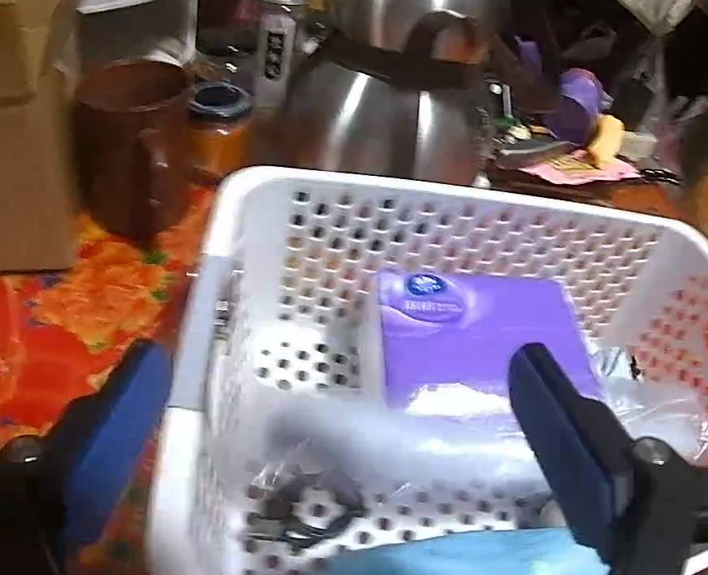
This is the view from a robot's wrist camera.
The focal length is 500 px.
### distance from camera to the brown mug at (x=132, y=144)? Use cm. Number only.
29.7

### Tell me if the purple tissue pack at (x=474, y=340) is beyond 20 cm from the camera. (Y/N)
Y.

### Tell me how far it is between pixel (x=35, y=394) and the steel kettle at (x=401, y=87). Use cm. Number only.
30.2

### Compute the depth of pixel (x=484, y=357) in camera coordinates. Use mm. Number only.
241

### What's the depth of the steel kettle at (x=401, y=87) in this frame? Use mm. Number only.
302

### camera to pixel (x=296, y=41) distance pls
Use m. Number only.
0.425

